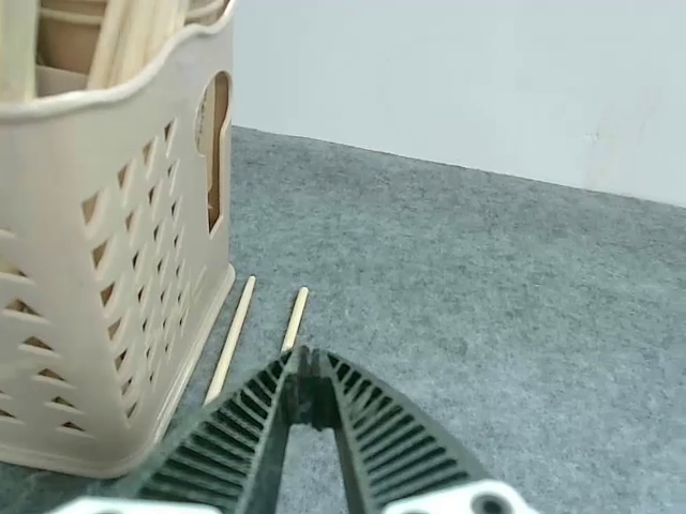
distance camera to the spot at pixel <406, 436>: 9.3 cm.
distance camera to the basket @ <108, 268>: 18.0 cm.
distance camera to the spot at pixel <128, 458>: 24.5 cm.
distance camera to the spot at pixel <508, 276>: 39.8 cm.
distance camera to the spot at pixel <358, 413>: 10.1 cm.
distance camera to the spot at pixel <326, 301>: 34.9 cm.
